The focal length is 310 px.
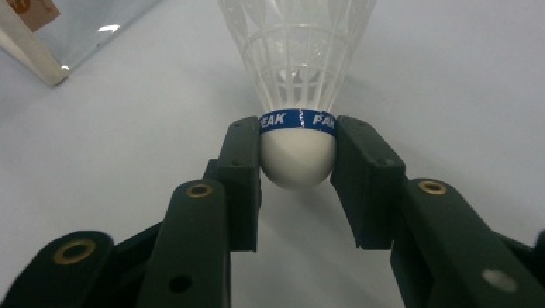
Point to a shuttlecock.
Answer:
(297,65)

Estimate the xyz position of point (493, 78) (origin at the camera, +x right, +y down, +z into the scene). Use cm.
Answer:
(10.5, -3.6, 14.2)

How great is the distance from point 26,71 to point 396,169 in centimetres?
21.2

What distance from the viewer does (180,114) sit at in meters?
0.153

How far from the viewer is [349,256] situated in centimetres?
11.6

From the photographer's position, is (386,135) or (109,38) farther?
(109,38)

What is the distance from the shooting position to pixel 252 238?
8.1 cm

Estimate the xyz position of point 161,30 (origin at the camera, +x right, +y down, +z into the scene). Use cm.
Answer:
(-6.7, -7.4, 18.2)

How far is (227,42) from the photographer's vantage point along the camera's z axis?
17.1 cm

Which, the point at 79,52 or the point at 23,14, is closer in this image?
the point at 23,14

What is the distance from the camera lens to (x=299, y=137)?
0.099 m

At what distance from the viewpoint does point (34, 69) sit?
16.4 centimetres

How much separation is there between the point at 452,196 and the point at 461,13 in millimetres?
139

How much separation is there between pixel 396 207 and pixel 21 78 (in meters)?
0.212

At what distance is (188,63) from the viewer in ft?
0.550

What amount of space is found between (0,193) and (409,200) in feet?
0.583

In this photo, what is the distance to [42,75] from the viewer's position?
16.3cm

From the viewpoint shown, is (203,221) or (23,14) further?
(23,14)
